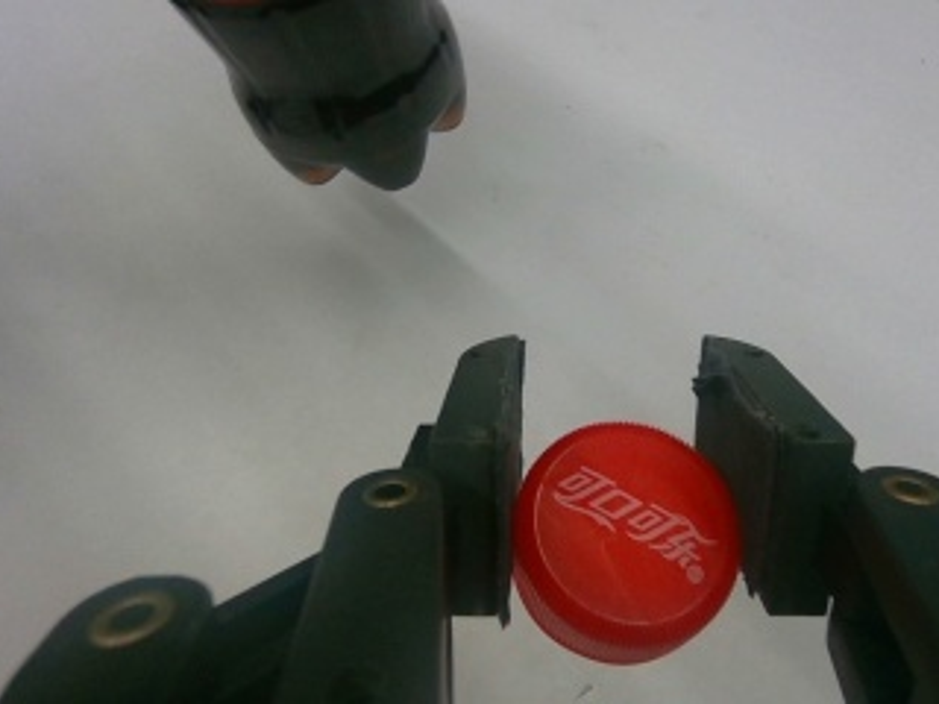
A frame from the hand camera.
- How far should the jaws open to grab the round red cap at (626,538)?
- It's about 2.5 cm across.
